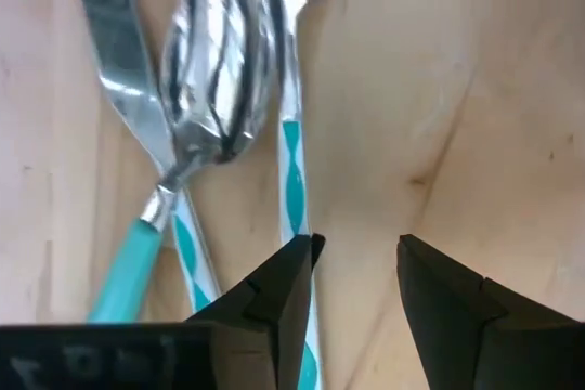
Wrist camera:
- What's the hand-relative offset to the striped handle at (295, 184)?
- 2.2 cm left, 1.7 cm up, 1.4 cm forward
- How far to go forward till I'm level with the spoon at (206, 76)?
- Approx. 1.5 cm
- From the hand camera, give the spoon at (206, 76)'s vertical offset from the gripper centerline.
- 5.1 cm up
- Which direction and how far sideways to align the fingertips with the spoon at (206, 76)?
- 4.8 cm left
